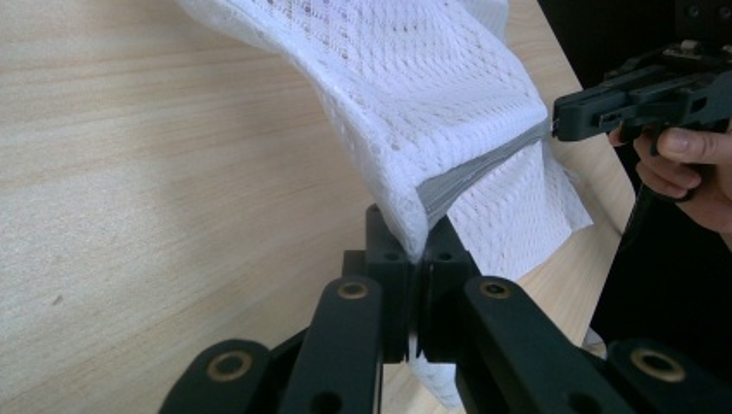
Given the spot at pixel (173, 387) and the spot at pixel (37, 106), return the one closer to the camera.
spot at pixel (173, 387)
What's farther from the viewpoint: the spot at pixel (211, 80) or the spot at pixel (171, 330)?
spot at pixel (211, 80)
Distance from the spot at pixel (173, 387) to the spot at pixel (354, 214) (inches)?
4.4
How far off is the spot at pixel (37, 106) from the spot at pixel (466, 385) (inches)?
5.0
